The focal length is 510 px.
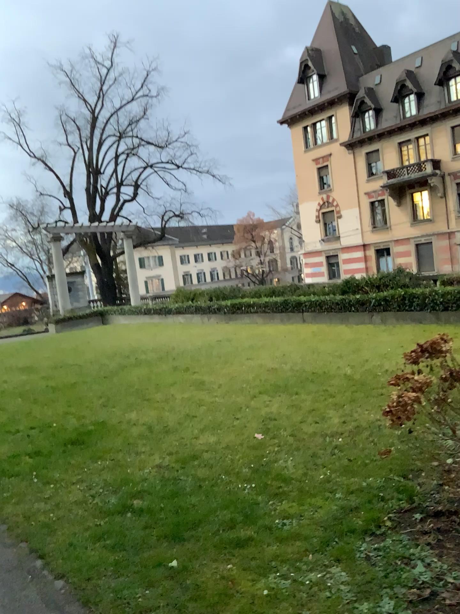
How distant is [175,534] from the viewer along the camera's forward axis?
3066 millimetres

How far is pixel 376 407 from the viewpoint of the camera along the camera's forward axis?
4.93 meters

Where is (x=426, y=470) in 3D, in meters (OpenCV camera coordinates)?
(1.13, 0.97, 2.91)

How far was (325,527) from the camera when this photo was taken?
2.89 metres

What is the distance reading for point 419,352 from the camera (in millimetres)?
3092

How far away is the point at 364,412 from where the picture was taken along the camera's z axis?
15.8 feet

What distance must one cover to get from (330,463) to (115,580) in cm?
178

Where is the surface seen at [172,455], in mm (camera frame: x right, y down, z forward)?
(-490, 1347, 4430)

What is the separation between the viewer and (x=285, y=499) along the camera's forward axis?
3.33 m

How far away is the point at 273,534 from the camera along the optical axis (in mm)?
2895

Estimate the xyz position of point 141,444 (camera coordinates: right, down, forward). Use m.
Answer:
(-0.83, 1.36, 4.84)

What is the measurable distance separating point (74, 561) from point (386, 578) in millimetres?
1704

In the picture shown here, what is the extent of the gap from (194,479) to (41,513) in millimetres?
1107

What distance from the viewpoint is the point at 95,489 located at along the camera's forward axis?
12.8 feet

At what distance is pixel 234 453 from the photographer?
4.30 metres
